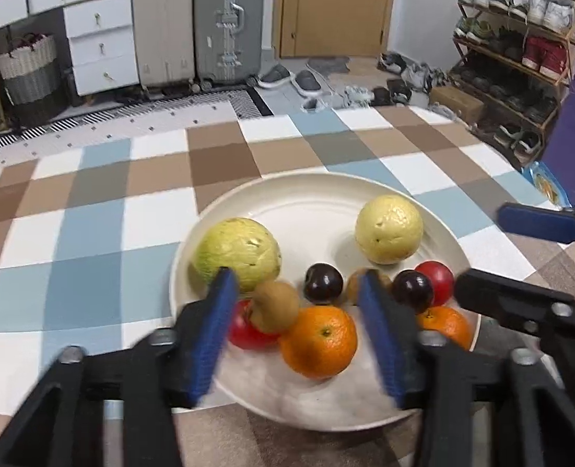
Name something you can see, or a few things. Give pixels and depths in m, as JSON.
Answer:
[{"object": "shoe rack", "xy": [515, 38], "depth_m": 1.024}, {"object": "cream plate", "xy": [306, 199], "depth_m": 0.264}]

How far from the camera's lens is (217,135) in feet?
1.148

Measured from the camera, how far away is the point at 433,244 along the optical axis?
232 millimetres

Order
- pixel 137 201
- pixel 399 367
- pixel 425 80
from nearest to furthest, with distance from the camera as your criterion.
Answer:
pixel 399 367, pixel 137 201, pixel 425 80

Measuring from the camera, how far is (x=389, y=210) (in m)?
0.199

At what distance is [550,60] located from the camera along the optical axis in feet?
2.809

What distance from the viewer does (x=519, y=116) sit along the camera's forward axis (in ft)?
3.670

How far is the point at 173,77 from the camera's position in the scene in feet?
4.644

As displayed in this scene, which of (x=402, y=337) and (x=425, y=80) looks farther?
(x=425, y=80)

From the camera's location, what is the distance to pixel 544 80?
917 mm

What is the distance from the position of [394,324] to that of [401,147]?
12.36 inches

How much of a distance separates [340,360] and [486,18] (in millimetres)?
1871

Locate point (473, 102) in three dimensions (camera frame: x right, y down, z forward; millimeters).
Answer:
(907, -610, 1270)

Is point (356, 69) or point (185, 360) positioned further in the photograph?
point (356, 69)

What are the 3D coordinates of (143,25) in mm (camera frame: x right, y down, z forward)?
(-696, -950, 1163)

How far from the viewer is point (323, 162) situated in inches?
12.71

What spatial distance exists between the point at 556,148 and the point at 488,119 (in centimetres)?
44.4

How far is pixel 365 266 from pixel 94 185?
26.3 centimetres
